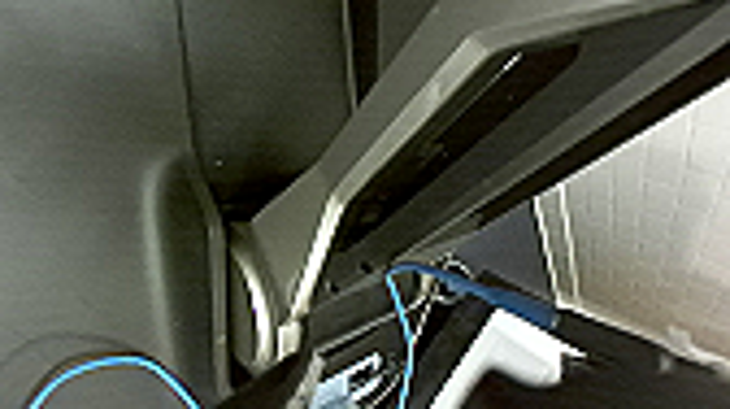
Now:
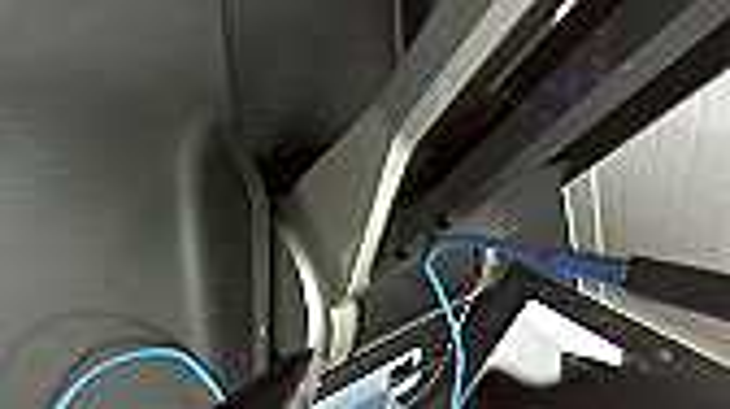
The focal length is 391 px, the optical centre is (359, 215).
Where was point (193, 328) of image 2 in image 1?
[158, 338]
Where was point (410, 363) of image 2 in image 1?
[371, 367]
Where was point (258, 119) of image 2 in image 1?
[219, 151]
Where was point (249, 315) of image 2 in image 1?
[210, 326]
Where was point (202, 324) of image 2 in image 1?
[166, 336]
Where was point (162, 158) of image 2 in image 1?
[130, 191]
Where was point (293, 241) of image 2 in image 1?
[245, 262]
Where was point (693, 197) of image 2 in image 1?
[650, 209]
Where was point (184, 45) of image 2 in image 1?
[149, 93]
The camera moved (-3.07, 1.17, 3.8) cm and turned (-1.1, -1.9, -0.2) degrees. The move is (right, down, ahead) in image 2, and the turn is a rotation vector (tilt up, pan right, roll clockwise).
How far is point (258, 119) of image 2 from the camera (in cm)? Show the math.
Same point in image 1: (219, 151)
Lens distortion: small
Corrected for the turn = (219, 151) rotated by (1.1, 1.9, 0.2) degrees = (233, 144)
Shift in x = 233 - 258 = -25 px
Pixels from centre = 233 - 359 = -126 px
Depth = (focal length · move right - pixels from centre · move ahead) / shift = (391 · (-3.07) - (-126) · 3.8) / (-25) = (-1200.37 - (-478.8)) / (-25) = -721.57 / (-25) = 28.9 cm
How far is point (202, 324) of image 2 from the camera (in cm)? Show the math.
Same point in image 1: (166, 336)
Lens distortion: small
Corrected for the turn = (166, 336) rotated by (1.1, 1.9, 0.2) degrees = (183, 325)
Shift in x = 183 - 202 = -19 px
Pixels from centre = 183 - 359 = -176 px
Depth = (focal length · move right - pixels from centre · move ahead) / shift = (391 · (-3.07) - (-176) · 3.8) / (-19) = (-1200.37 - (-668.8)) / (-19) = -531.57 / (-19) = 28.0 cm
